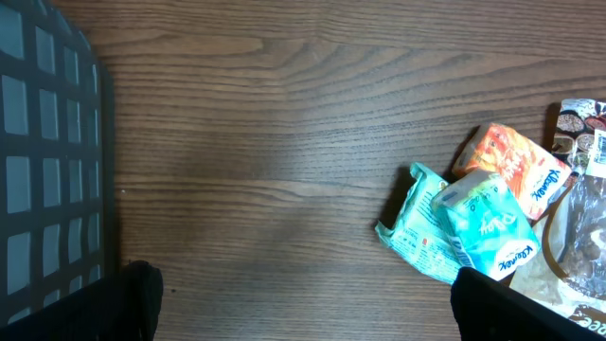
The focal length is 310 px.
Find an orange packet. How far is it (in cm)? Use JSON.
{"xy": [516, 162], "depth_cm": 25.1}
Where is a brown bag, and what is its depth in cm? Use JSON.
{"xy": [582, 247], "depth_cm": 24.9}
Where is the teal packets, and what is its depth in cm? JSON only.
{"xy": [473, 227], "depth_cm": 22.1}
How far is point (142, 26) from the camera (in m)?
0.26
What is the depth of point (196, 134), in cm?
26.4
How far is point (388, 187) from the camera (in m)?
0.27
